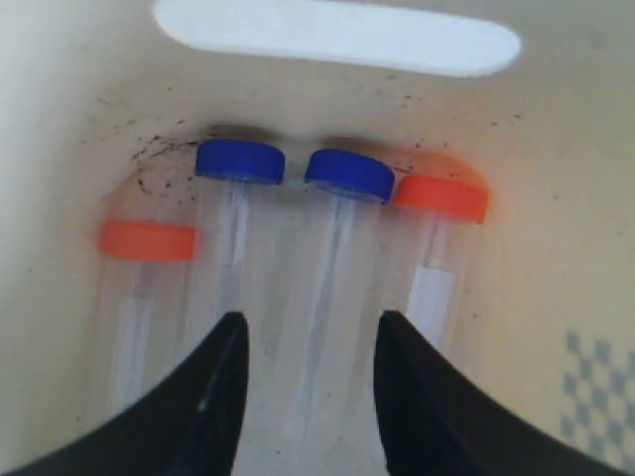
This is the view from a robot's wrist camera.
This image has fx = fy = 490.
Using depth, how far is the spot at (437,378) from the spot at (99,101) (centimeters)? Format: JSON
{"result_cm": 11}

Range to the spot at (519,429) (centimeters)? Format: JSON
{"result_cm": 7}

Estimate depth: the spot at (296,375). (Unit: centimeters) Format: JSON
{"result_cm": 20}

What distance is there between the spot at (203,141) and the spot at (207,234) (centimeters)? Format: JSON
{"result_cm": 4}

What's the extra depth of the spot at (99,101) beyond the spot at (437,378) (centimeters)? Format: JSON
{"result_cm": 5}

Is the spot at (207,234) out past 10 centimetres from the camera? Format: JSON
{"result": true}

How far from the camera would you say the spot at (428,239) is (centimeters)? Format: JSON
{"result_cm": 20}

